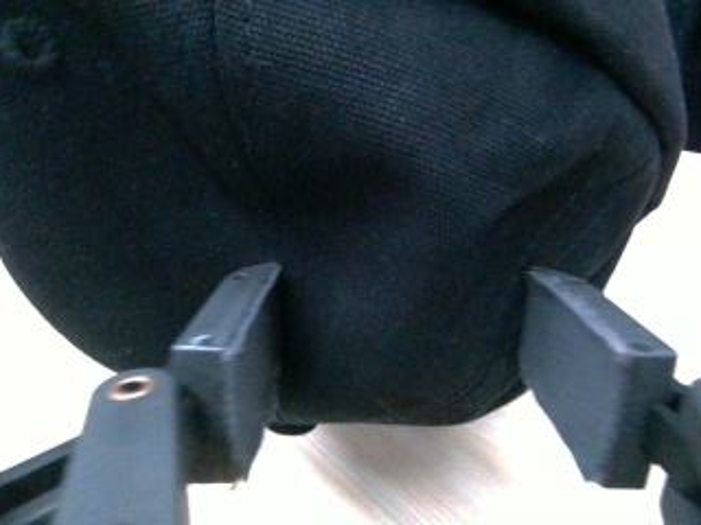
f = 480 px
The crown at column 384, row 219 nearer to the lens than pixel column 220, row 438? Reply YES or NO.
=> NO
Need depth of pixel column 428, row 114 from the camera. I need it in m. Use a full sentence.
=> The depth of pixel column 428, row 114 is 0.096 m.
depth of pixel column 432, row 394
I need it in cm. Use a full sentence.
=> Relative to the camera, pixel column 432, row 394 sits at a depth of 12.4 cm.
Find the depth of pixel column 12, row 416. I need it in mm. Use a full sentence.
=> Along the camera's viewing axis, pixel column 12, row 416 is 236 mm out.
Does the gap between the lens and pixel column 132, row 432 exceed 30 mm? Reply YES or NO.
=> YES
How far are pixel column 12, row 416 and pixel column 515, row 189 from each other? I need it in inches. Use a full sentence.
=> The estimated distance from pixel column 515, row 189 to pixel column 12, row 416 is 10.2 in.
